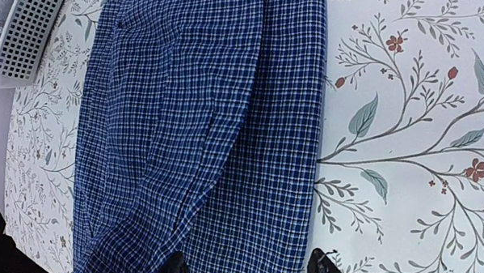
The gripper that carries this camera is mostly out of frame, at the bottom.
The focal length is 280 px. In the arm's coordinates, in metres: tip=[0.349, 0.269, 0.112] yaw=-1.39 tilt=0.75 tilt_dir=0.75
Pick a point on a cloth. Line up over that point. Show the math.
Cloth: pixel (204, 72)
Where the gripper would land: (307, 220)
Offset right in the image ≈ -0.074 m
Offset up in the image ≈ 0.112 m
Image right, in the arm's axes = (cos(yaw), sin(yaw)) = (cos(-1.39), sin(-1.39)) = (0.180, -0.984)
Image up, in the arm's axes = (-sin(yaw), cos(yaw)) = (0.984, 0.180)
Move = offset right × image right + offset up × image up = -0.074 × (0.180, -0.984) + 0.112 × (0.984, 0.180) = (0.097, 0.093) m
Goal = tip + move = (0.349, 0.269) + (0.097, 0.093) = (0.446, 0.362) m
Length of the move = √(0.097² + 0.093²) = 0.134 m
Lined up before the move (within 0.02 m)? 0.134 ≥ 0.02, so no
